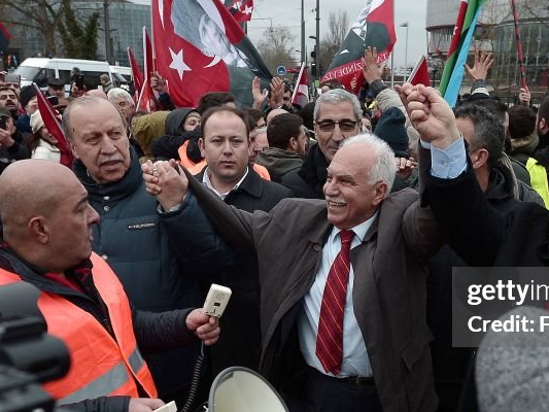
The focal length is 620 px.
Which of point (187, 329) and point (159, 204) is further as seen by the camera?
point (159, 204)

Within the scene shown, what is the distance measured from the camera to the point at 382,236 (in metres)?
2.52

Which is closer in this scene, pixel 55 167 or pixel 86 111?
pixel 55 167

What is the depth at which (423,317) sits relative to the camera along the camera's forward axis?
8.49ft

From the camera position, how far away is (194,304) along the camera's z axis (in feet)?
9.87

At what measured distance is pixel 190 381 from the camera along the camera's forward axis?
2977 mm

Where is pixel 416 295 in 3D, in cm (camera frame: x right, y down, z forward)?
(60, 37, 258)

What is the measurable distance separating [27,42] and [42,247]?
57063 mm

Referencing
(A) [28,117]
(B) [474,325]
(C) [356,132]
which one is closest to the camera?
(B) [474,325]

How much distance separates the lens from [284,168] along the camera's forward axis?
447cm

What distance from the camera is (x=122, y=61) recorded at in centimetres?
5244

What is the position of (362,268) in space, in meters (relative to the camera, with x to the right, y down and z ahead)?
(0.36, 0.25, 2.51)

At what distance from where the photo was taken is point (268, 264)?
2.78 meters

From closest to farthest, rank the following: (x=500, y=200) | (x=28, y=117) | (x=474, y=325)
(x=474, y=325) < (x=500, y=200) < (x=28, y=117)

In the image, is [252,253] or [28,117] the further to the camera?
[28,117]

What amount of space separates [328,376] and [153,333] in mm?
737

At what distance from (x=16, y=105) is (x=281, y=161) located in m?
6.16

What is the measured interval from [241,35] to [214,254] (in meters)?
2.72

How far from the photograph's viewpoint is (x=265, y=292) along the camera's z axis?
276 cm

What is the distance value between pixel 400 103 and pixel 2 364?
4.45 metres

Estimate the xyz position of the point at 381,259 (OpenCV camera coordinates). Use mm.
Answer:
(434, 214, 2490)

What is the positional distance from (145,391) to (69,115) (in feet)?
4.81

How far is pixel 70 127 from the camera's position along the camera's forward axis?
300 cm
